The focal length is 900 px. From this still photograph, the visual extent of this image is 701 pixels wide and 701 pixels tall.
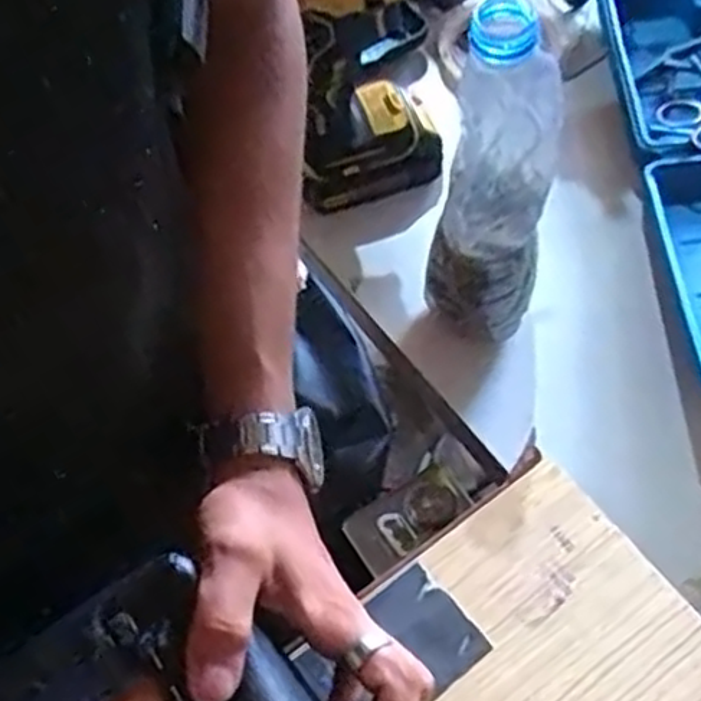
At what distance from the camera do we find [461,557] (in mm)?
484

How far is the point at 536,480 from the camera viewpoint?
0.504m

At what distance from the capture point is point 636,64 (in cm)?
77.5

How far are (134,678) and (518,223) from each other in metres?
0.334

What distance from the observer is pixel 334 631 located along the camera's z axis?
0.360 meters

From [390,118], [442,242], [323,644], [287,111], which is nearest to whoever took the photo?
[323,644]

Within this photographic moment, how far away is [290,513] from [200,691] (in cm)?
8.7

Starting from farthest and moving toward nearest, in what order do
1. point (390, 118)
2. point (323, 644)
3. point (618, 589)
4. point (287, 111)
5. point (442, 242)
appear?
point (390, 118)
point (442, 242)
point (618, 589)
point (287, 111)
point (323, 644)

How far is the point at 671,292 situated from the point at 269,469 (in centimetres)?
37.3

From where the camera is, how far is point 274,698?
0.342m

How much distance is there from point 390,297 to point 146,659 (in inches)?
14.59

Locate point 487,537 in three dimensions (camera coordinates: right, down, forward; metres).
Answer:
(0.076, 0.104, 0.488)

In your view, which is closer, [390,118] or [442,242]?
[442,242]

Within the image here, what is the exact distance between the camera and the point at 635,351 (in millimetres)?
642

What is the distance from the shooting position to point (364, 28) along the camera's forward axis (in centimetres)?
60.2

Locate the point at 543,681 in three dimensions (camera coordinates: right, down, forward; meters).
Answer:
(0.100, 0.171, 0.449)

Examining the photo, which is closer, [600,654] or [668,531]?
[600,654]

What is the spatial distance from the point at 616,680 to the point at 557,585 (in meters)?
0.057

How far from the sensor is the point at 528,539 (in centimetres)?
48.6

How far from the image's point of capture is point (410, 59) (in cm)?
78.8

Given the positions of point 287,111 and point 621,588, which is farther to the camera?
point 621,588

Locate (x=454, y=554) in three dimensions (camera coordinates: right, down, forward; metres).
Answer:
(0.057, 0.113, 0.485)
